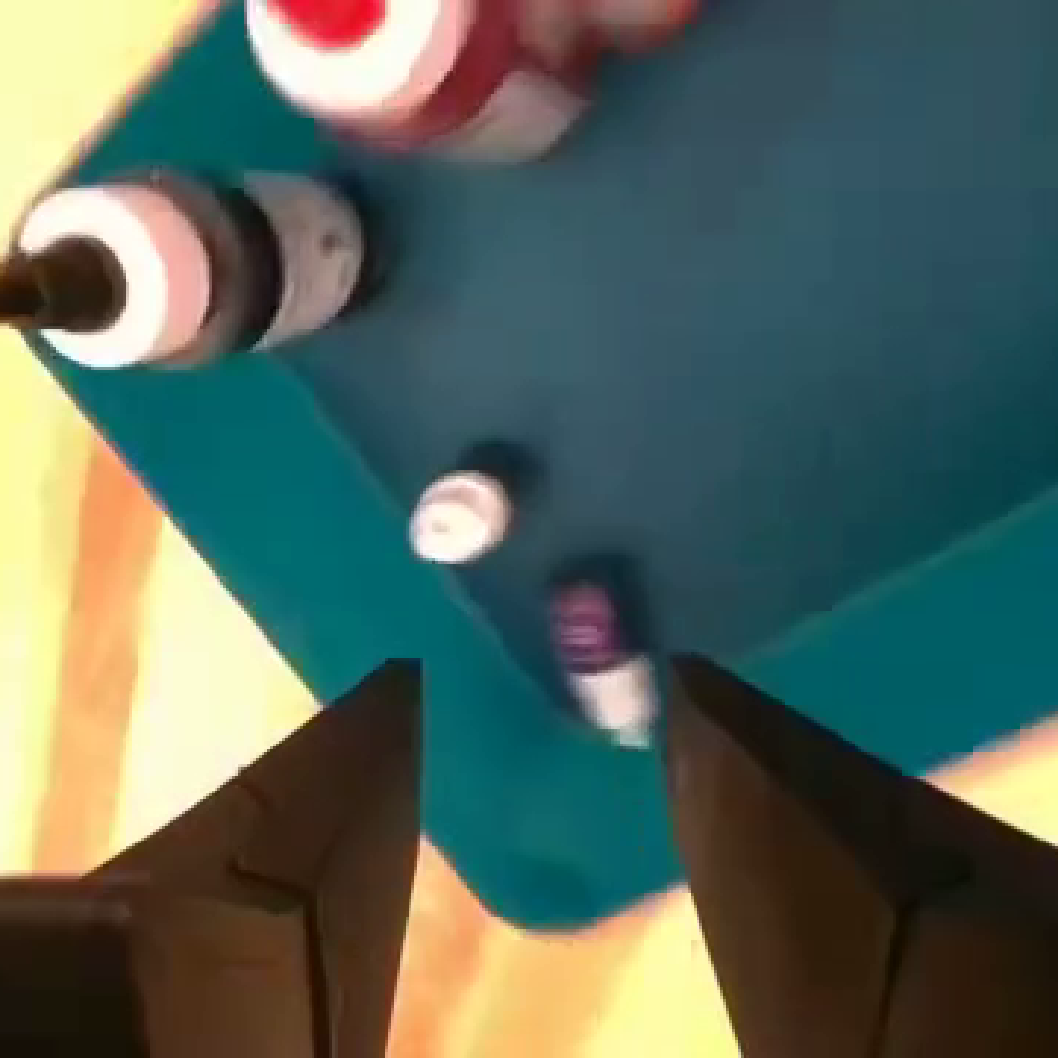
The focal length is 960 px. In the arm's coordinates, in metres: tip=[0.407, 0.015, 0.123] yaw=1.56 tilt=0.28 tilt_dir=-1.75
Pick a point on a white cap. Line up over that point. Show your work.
White cap: pixel (119, 216)
Going straight down, the gripper lands at: (657, 462)
Offset right in the image: about -0.073 m
Offset up in the image: about 0.055 m
Image right, in the arm's axes = (cos(yaw), sin(yaw)) = (cos(1.56), sin(1.56)) = (0.011, 1.000)
Image up, in the arm's axes = (-sin(yaw), cos(yaw)) = (-1.000, 0.011)
Move = offset right * image right + offset up * image up = -0.073 * (0.011, 1.000) + 0.055 * (-1.000, 0.011) = (-0.056, -0.072) m
Goal = tip + move = (0.407, 0.015) + (-0.056, -0.072) = (0.351, -0.057) m
Distance to move = sqrt((-0.056)^2 + (-0.072)^2) = 0.091 m
Lined up before moving (within 0.02 m)? 0.091 >= 0.02, so no
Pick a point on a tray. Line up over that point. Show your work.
Tray: pixel (915, 324)
Going straight down, the gripper lands at: (657, 462)
Offset right in the image: about 0.053 m
Offset up in the image: about 0.035 m
Image right, in the arm's axes = (cos(yaw), sin(yaw)) = (cos(1.56), sin(1.56)) = (0.011, 1.000)
Image up, in the arm's axes = (-sin(yaw), cos(yaw)) = (-1.000, 0.011)
Move = offset right * image right + offset up * image up = 0.053 * (0.011, 1.000) + 0.035 * (-1.000, 0.011) = (-0.034, 0.053) m
Goal = tip + move = (0.407, 0.015) + (-0.034, 0.053) = (0.373, 0.068) m
Distance to move = sqrt((-0.034)^2 + 0.053^2) = 0.063 m
Lined up before moving (within 0.02 m)? 0.063 >= 0.02, so no
